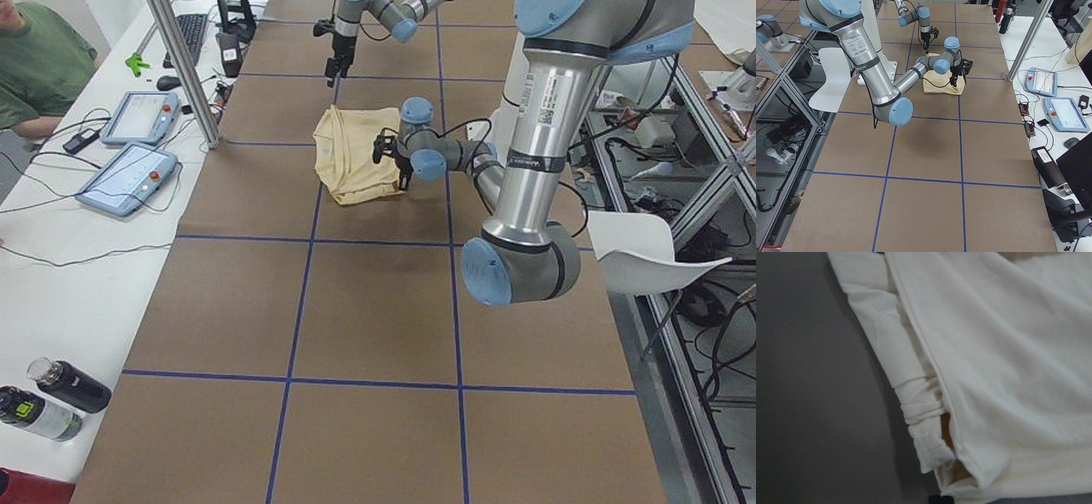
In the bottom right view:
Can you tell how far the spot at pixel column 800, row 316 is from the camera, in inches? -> 7.1
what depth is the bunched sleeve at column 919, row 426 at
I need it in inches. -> 5.9
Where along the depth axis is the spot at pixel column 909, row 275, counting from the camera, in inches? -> 6.8
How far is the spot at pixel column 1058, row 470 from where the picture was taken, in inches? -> 6.8
